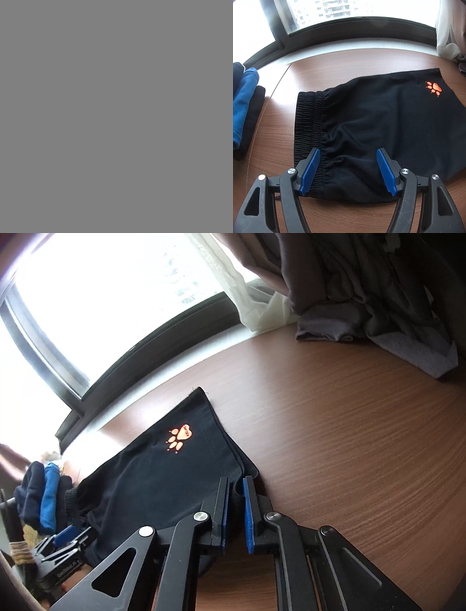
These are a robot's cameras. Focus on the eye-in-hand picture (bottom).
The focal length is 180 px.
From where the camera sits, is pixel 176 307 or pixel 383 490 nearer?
pixel 383 490

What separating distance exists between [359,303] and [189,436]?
0.32 m

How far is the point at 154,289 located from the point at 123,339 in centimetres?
19.6

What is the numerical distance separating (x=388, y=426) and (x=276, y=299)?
30.8 centimetres

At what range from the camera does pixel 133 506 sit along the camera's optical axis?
191 millimetres

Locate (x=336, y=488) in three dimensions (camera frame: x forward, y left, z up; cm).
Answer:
(12.7, -8.4, -4.8)

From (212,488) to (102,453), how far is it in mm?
332

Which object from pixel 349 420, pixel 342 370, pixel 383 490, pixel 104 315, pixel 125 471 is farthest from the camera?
pixel 104 315

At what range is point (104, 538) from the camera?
0.562ft

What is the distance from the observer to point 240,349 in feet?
1.04

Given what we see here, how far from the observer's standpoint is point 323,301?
0.20 meters

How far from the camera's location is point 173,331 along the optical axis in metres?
0.39

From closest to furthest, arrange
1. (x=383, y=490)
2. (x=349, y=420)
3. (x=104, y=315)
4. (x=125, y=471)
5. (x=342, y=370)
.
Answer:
(x=383, y=490) < (x=349, y=420) < (x=342, y=370) < (x=125, y=471) < (x=104, y=315)

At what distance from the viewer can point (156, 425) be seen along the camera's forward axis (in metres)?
0.26

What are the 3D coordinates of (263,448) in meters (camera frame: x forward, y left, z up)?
(0.177, -0.028, -0.017)

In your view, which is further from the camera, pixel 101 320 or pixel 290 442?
pixel 101 320

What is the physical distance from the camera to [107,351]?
1.466ft

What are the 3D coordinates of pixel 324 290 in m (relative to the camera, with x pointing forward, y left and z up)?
(0.181, -0.134, 0.211)

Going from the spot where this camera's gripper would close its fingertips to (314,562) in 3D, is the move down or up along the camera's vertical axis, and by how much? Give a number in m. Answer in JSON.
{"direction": "down", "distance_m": 0.020}

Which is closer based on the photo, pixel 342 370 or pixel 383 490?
pixel 383 490

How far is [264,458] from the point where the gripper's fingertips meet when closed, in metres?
0.05

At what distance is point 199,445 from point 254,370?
14.0 cm

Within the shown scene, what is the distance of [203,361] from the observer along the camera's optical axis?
0.35 meters

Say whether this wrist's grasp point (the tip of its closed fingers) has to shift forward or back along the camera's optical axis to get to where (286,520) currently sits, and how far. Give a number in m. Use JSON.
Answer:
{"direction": "back", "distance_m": 0.057}

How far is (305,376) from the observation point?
0.21 m

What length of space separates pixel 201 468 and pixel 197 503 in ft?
0.12

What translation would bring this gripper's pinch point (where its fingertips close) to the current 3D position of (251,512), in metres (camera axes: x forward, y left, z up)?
(-0.049, -0.007, -0.003)
